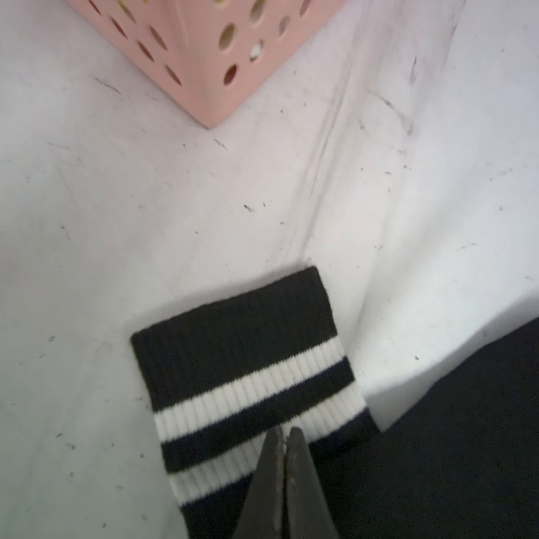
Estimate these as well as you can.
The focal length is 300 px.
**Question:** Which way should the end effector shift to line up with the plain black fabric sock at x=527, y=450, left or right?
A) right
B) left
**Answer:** A

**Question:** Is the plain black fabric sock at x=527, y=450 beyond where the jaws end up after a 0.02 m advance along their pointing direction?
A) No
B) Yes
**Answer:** A

